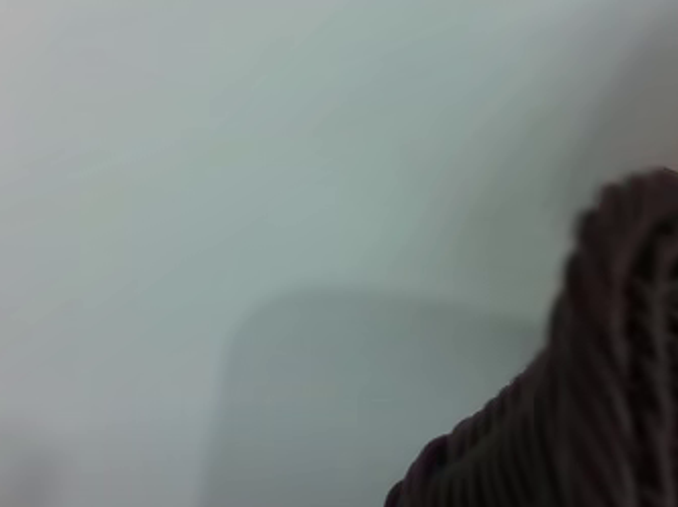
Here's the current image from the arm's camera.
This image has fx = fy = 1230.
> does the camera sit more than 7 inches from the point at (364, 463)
Yes.
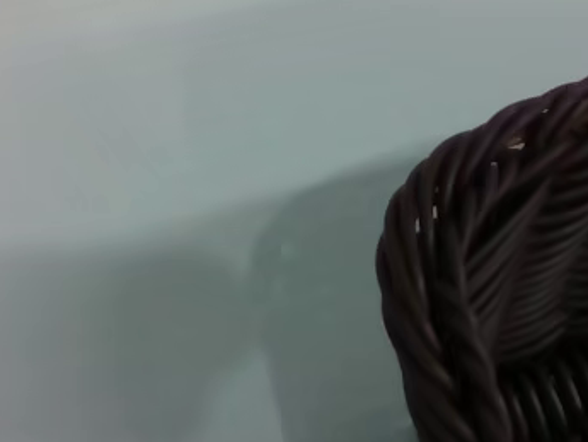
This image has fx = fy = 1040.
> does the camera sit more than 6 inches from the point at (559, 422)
Yes.
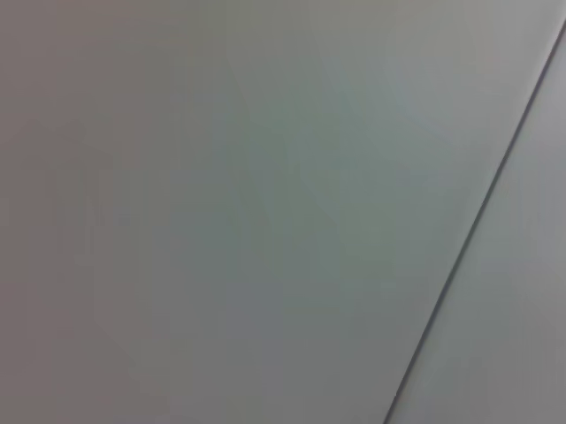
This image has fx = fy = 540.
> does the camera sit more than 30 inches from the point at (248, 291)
No.
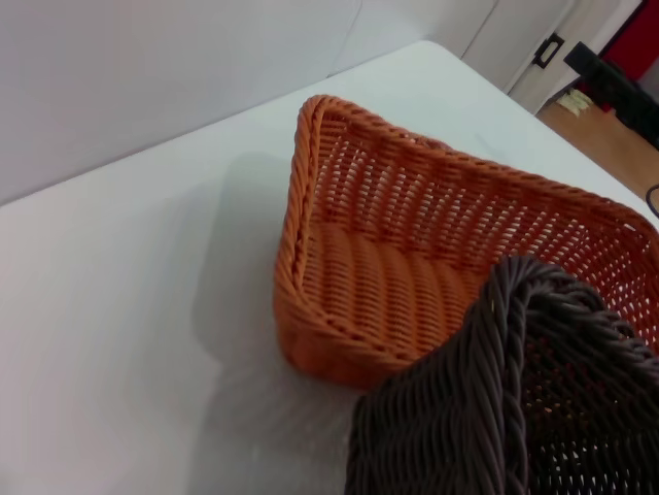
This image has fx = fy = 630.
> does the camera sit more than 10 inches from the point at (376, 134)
Yes.
